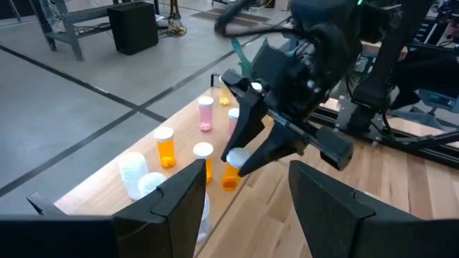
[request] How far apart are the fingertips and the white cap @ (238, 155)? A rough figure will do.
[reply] 7 inches
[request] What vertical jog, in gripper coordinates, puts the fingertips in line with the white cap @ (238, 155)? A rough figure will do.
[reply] 3 inches down
